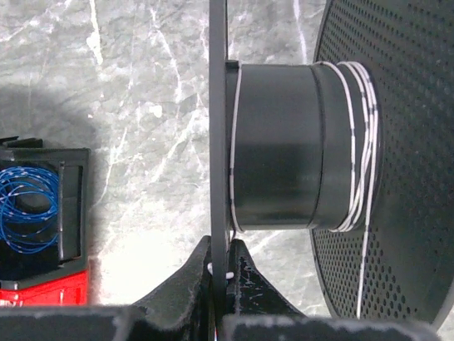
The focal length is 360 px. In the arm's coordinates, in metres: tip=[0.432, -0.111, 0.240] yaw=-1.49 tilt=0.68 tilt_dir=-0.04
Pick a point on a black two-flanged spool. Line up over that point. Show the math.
Black two-flanged spool: pixel (419, 42)
Going straight down, the gripper lands at: (214, 173)
Error right in the picture ~ 0.066 m
Error up in the picture ~ 0.077 m
Picture right, in the arm's axes = (cos(yaw), sin(yaw)) = (cos(-1.49), sin(-1.49)) = (0.081, -0.997)
Picture up, in the arm's axes = (-sin(yaw), cos(yaw)) = (0.997, 0.081)
Move = error right * picture right + error up * picture up = 0.066 * (0.081, -0.997) + 0.077 * (0.997, 0.081) = (0.082, -0.060) m
Target = tip + move = (0.432, -0.111) + (0.082, -0.060) = (0.514, -0.171) m
Distance to move = sqrt(0.082**2 + (-0.060)**2) = 0.102 m
Already lined up (within 0.02 m)? 0.102 >= 0.02, so no
